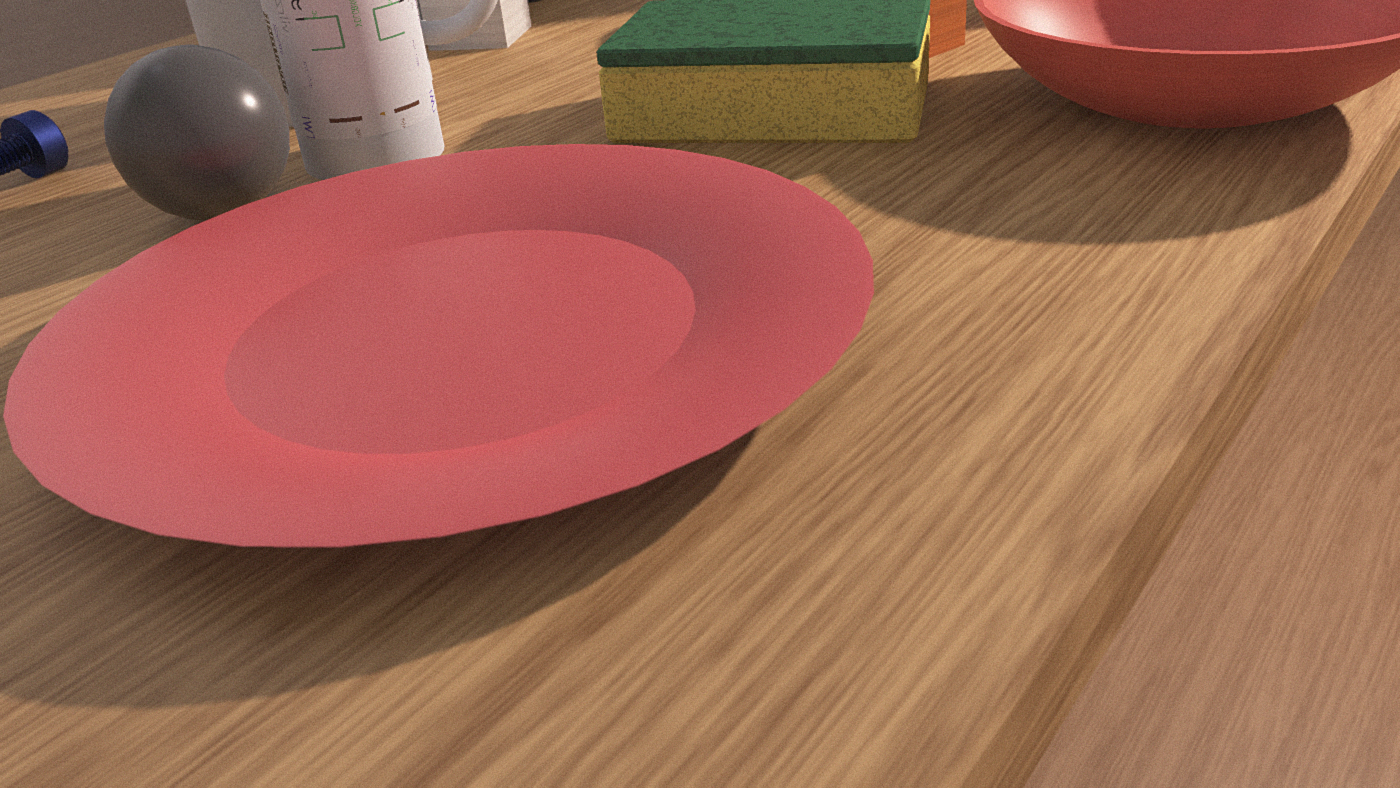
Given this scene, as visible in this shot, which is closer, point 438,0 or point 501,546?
point 501,546

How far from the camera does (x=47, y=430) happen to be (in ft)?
0.802

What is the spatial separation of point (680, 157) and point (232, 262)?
131mm

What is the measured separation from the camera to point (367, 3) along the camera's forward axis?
0.375m

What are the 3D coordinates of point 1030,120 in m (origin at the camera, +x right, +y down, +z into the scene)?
(0.113, -0.093, 0.399)

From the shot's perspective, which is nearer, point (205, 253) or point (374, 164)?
point (205, 253)

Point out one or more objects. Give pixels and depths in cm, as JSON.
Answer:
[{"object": "plate", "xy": [439, 345], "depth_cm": 28.4}, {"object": "ball", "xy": [196, 131], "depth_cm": 34.6}]

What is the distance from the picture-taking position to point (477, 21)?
1.609 ft

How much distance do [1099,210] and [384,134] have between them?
23.1cm

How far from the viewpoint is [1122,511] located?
215mm

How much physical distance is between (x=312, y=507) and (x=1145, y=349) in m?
0.181

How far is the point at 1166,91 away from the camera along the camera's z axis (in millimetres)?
348

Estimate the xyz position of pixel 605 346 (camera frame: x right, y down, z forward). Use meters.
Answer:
(-0.022, -0.011, 0.277)

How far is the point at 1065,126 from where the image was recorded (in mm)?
392

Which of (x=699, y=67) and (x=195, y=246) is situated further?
(x=699, y=67)

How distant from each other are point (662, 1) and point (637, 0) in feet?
0.528

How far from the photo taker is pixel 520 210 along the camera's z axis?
347mm

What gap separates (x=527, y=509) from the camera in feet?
0.675
